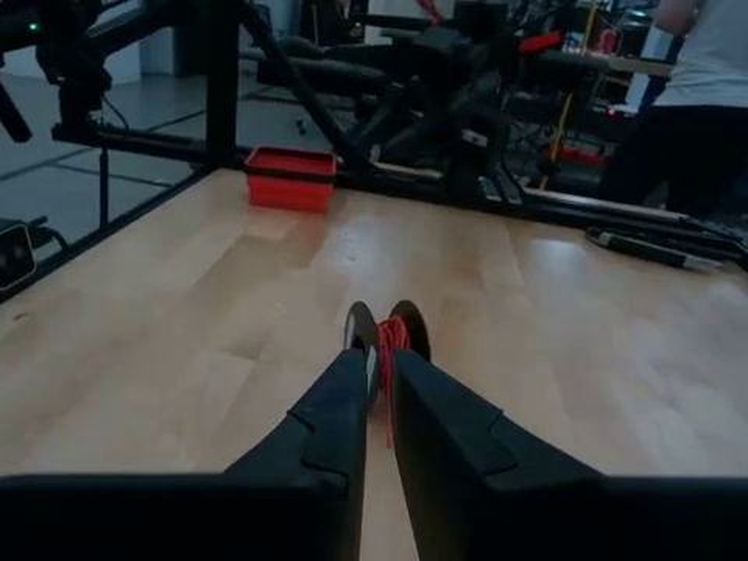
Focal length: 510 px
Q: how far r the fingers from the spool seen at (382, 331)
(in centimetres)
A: 19.5 centimetres
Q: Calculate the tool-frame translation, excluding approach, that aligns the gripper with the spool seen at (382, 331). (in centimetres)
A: 2.1 centimetres to the right, 7.7 centimetres down
